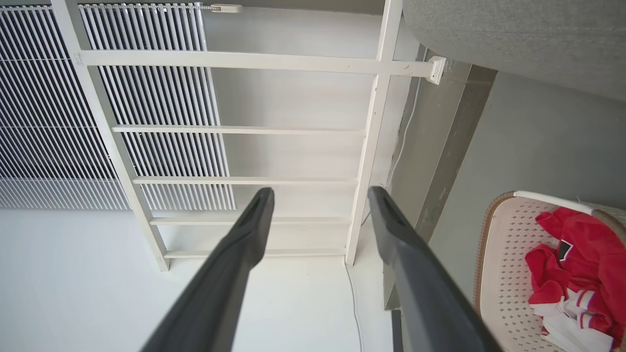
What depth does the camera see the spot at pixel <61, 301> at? 1.039m
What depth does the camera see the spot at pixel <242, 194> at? 1.170m
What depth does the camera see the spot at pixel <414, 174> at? 0.854m
